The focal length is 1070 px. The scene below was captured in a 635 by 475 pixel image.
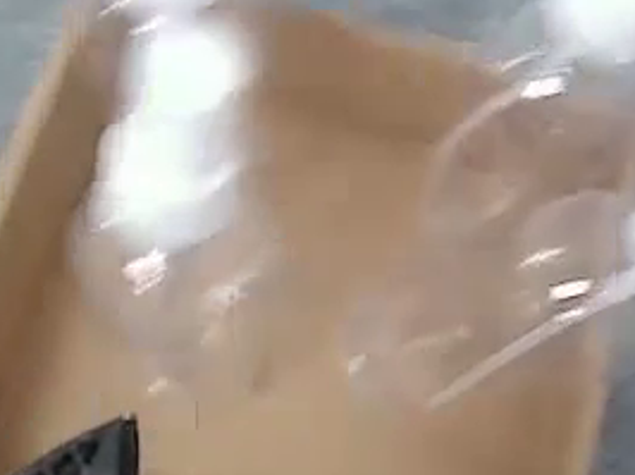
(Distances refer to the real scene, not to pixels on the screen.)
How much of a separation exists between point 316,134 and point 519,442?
0.128 meters

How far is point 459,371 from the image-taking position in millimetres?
348

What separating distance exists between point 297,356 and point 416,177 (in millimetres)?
81

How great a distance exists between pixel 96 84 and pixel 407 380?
14.1cm

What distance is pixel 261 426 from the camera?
13.29 inches

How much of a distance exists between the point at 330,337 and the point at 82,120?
10.8 cm

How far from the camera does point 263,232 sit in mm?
367

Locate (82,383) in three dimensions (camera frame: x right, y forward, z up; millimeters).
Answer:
(-75, 337, -46)

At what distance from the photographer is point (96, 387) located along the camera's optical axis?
1.105 ft

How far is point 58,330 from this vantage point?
0.343 m

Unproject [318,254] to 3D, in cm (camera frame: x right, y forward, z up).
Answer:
(0.0, 36.6, -0.6)

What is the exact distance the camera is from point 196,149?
0.625ft

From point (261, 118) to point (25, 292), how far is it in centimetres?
10.7

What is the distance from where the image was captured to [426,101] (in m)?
0.372

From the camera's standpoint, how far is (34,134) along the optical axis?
316 mm

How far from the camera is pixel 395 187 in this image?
1.250 ft

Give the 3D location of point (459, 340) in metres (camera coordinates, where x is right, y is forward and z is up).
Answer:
(0.046, 0.353, -0.034)

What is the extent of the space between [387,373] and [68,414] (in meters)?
0.103
